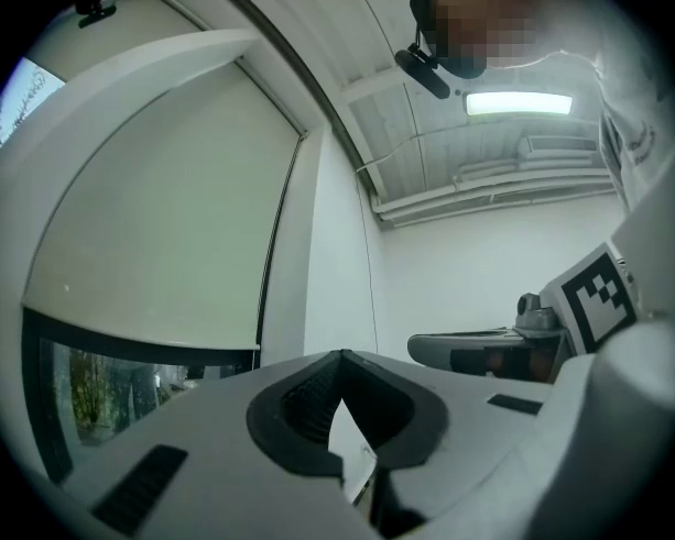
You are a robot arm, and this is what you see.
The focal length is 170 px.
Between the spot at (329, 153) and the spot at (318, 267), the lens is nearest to the spot at (318, 267).
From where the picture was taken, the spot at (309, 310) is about 54.4 centimeters away.
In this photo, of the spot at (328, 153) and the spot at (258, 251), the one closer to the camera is the spot at (258, 251).
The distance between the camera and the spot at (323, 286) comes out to 64.3 centimeters.
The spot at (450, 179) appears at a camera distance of 166.1 centimeters.
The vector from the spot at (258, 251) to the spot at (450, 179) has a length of 224.3 centimeters.
